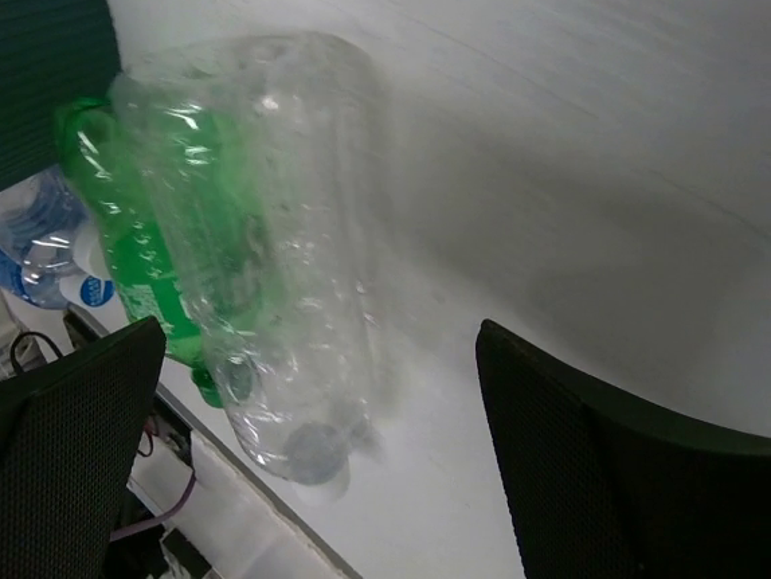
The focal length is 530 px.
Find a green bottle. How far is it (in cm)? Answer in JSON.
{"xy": [101, 172], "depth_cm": 19.3}
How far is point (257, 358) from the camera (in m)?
0.207
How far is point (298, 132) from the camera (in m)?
0.176
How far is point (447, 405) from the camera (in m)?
0.216
